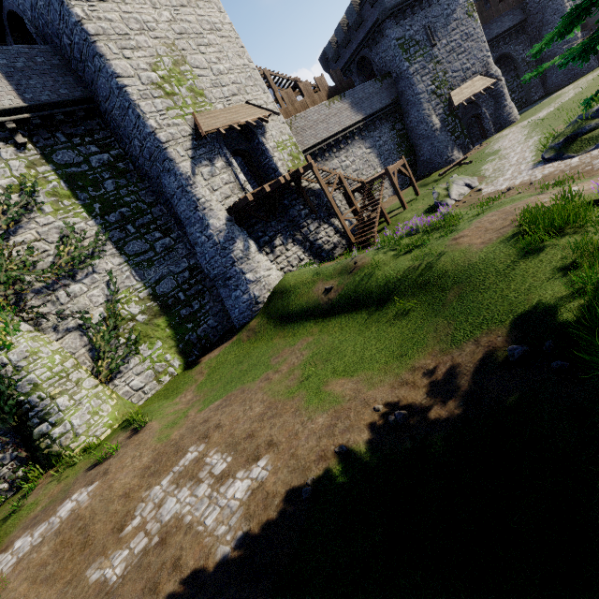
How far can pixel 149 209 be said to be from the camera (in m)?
16.5

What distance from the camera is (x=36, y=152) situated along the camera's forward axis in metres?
13.6

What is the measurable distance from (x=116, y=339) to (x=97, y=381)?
2.04m

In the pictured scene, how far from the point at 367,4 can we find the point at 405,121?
33.0 ft

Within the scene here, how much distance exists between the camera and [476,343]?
619 cm

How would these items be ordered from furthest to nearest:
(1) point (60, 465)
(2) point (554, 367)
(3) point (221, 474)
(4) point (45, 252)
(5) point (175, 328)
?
(5) point (175, 328)
(4) point (45, 252)
(1) point (60, 465)
(3) point (221, 474)
(2) point (554, 367)

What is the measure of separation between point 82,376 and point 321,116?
81.1 feet

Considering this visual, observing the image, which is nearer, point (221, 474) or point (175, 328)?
point (221, 474)

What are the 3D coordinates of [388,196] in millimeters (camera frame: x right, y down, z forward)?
(8711, -10079, 29188)

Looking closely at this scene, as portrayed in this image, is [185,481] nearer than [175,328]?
Yes

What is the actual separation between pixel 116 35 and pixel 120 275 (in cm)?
1113

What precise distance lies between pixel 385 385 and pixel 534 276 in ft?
13.0

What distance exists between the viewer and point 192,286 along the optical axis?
17.3 m

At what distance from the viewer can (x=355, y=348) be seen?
9594mm

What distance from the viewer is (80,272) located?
13930 mm

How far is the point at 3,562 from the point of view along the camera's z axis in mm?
8000

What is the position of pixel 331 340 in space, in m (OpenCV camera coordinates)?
(1.19, 1.50, 11.00)

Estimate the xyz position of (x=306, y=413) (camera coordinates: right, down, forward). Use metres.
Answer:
(0.18, 2.97, 7.82)

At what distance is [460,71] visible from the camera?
29.0 metres

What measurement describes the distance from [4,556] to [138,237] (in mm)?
12880

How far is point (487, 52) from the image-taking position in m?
29.6

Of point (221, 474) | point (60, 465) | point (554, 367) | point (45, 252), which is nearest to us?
point (554, 367)

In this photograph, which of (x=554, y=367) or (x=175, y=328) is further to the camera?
(x=175, y=328)
